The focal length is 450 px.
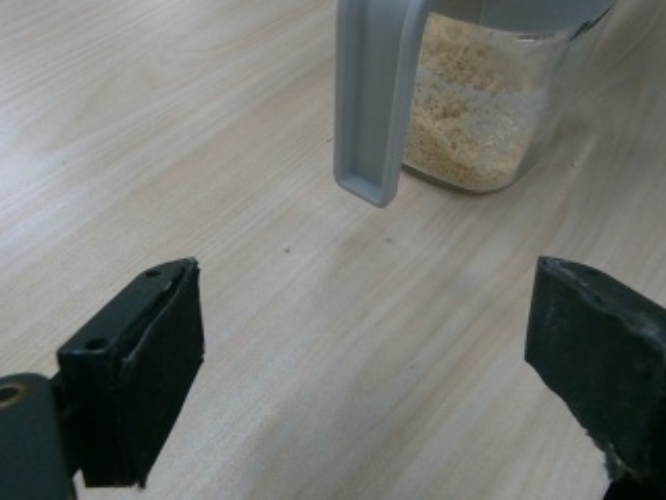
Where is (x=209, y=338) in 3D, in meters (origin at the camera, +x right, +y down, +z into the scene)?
(-0.041, 0.030, 0.151)

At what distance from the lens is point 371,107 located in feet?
0.421

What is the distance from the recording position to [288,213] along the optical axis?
180 millimetres

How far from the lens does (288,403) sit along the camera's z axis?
13.8 centimetres

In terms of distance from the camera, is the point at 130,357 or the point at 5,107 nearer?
the point at 130,357

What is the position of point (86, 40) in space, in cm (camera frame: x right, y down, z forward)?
(-14.2, -12.1, 25.8)

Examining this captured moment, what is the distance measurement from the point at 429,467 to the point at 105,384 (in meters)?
0.096

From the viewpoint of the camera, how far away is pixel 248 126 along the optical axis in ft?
0.690

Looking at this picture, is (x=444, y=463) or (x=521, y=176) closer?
(x=444, y=463)

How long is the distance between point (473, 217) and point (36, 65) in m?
0.245

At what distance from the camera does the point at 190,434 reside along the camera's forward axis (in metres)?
0.133

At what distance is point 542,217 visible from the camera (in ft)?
0.570

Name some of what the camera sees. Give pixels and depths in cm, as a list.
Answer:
- jar (471, 103): 14.5 cm

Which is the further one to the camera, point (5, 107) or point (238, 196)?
point (5, 107)

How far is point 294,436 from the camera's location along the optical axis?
13.2 centimetres

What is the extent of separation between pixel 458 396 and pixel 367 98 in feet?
0.302

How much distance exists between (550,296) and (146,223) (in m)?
0.149

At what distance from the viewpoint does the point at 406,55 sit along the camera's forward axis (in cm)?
11.1
